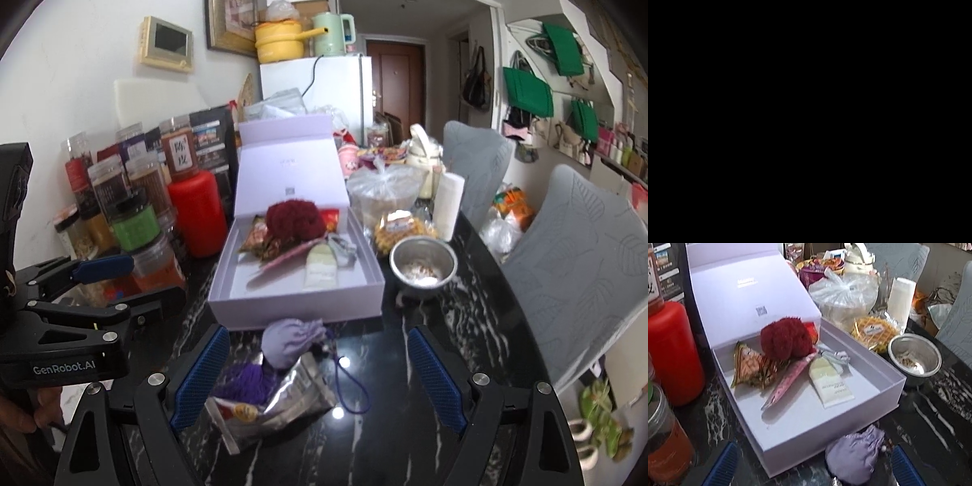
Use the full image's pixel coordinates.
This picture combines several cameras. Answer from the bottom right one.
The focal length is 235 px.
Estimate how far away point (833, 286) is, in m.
0.468
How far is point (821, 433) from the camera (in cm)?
26.8
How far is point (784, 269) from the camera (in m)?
0.479
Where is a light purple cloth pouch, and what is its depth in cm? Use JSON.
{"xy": [856, 458], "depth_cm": 25.1}
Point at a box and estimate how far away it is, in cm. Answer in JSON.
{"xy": [874, 376], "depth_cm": 37.6}
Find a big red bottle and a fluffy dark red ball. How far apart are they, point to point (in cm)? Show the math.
Big red bottle: pixel (668, 351), depth: about 28.0 cm
Fluffy dark red ball: pixel (788, 337), depth: about 33.6 cm
Offset in the image plane: about 16.7 cm
Depth offset = 33.6 - 28.0 = 5.6 cm
Straight-line distance = sqrt(offset in the image plane^2 + depth offset^2) = sqrt(16.7^2 + 5.6^2) = 17.6 cm
